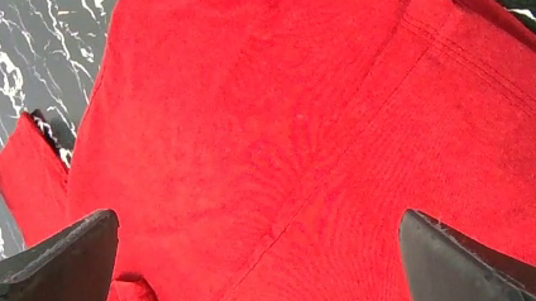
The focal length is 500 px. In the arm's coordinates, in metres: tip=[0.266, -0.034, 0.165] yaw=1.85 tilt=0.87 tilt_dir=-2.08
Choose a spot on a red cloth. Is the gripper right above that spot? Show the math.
Red cloth: pixel (298, 87)
Where the gripper would land: (443, 125)
Offset right in the image ~ -0.093 m
Offset up in the image ~ 0.011 m
Image right, in the arm's axes = (cos(yaw), sin(yaw)) = (cos(1.85), sin(1.85)) = (-0.276, 0.961)
Image up, in the arm's axes = (-sin(yaw), cos(yaw)) = (-0.961, -0.276)
Move = offset right * image right + offset up * image up = -0.093 * (-0.276, 0.961) + 0.011 * (-0.961, -0.276) = (0.015, -0.092) m
Target = tip + move = (0.266, -0.034) + (0.015, -0.092) = (0.281, -0.126) m
Distance to move = sqrt(0.015**2 + (-0.092)**2) = 0.093 m
Lined up (within 0.02 m)? 0.093 >= 0.02, so no
